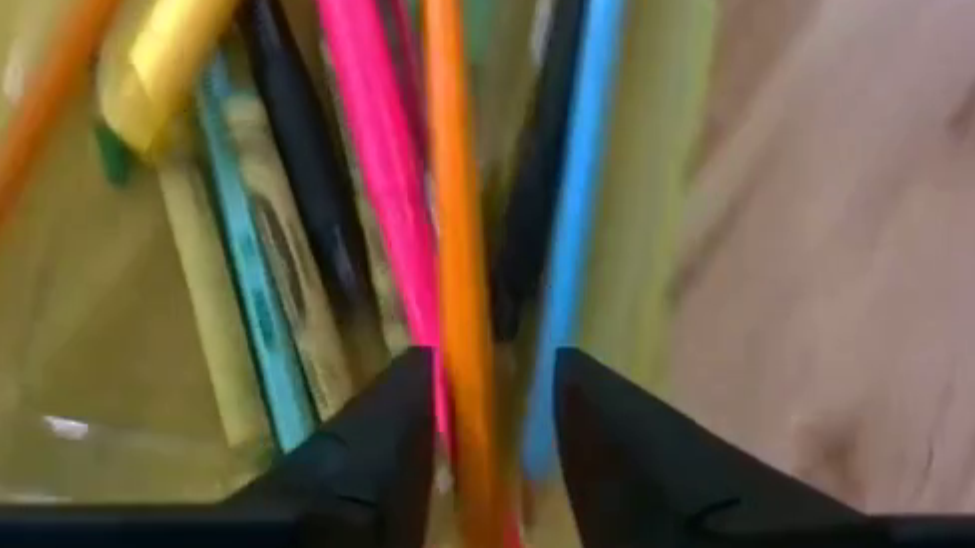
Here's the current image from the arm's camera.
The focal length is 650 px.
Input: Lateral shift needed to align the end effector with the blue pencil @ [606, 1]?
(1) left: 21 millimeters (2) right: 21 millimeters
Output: (2)
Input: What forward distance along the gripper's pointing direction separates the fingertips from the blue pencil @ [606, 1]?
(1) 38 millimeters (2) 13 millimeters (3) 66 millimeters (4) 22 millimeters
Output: (1)
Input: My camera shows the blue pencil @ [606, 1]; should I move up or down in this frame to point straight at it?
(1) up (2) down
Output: (1)
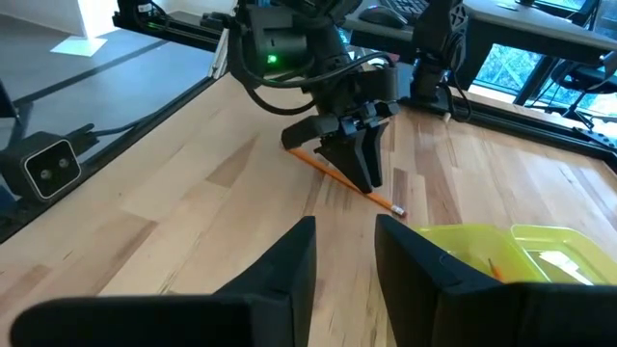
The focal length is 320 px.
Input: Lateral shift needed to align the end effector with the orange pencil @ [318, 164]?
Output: left: 5 millimeters
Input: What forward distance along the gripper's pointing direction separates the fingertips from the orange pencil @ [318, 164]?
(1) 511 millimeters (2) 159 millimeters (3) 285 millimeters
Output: (3)
